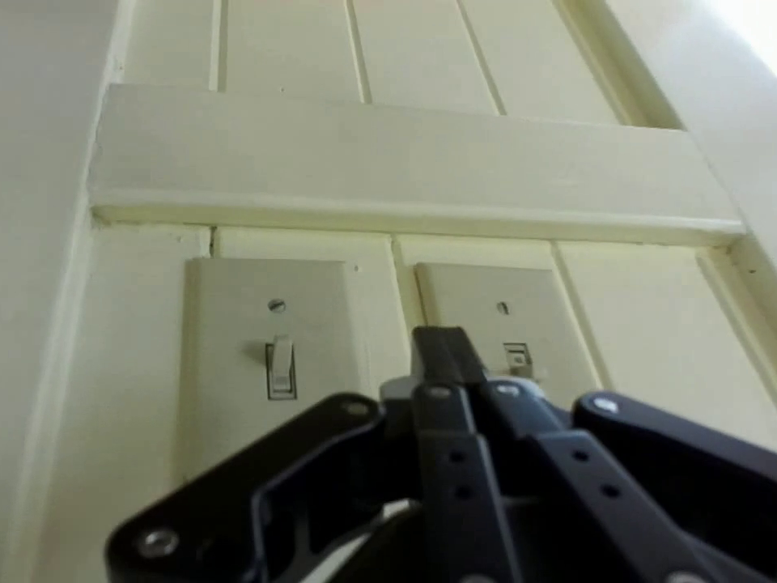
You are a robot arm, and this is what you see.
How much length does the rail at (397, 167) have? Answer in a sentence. Measured end to end, the rail at (397, 167) is approximately 0.307 meters.
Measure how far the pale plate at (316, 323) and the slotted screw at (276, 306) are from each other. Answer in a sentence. The vector from the pale plate at (316, 323) to the slotted screw at (276, 306) has a length of 0.017 meters.
